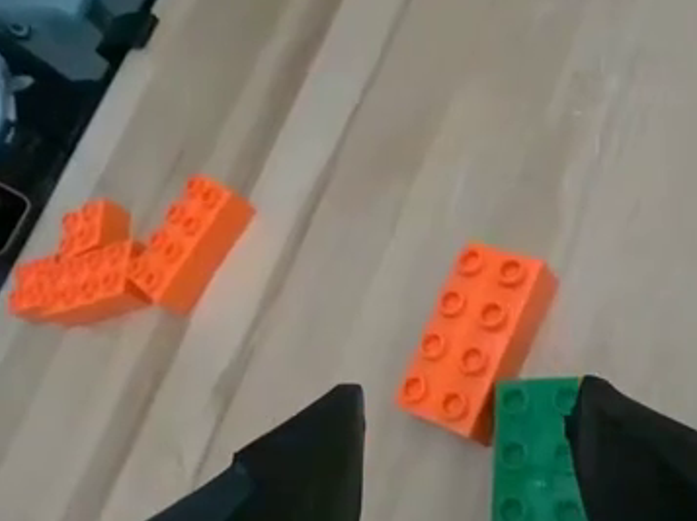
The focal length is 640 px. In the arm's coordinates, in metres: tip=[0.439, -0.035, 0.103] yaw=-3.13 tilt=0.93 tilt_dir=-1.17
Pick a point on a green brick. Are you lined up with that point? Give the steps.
Green brick: at (541, 488)
Where the gripper would land if it went straight down: (597, 503)
Error right in the image ≈ -0.012 m
Error up in the image ≈ 0.002 m
Image right, in the arm's axes = (cos(yaw), sin(yaw)) = (cos(-3.13), sin(-3.13)) = (-1.000, -0.012)
Image up, in the arm's axes = (-sin(yaw), cos(yaw)) = (0.012, -1.000)
Move = error right × image right + error up × image up = -0.012 × (-1.000, -0.012) + 0.002 × (0.012, -1.000) = (0.012, -0.002) m
Goal = tip + move = (0.439, -0.035) + (0.012, -0.002) = (0.451, -0.037) m
Length of the move = √(0.012² + (-0.002)²) = 0.012 m
Lined up (within 0.02 m)? 0.012 < 0.02, so yes
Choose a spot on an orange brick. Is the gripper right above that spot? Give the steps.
Orange brick: at (475, 334)
Where the gripper would land if it went straight down: (597, 503)
Error right in the image ≈ -0.029 m
Error up in the image ≈ 0.053 m
Image right, in the arm's axes = (cos(yaw), sin(yaw)) = (cos(-3.13), sin(-3.13)) = (-1.000, -0.012)
Image up, in the arm's axes = (-sin(yaw), cos(yaw)) = (0.012, -1.000)
Move = error right × image right + error up × image up = -0.029 × (-1.000, -0.012) + 0.053 × (0.012, -1.000) = (0.030, -0.053) m
Goal = tip + move = (0.439, -0.035) + (0.030, -0.053) = (0.469, -0.088) m
Length of the move = √(0.030² + (-0.053)²) = 0.061 m
Lined up (within 0.02 m)? 0.061 ≥ 0.02, so no
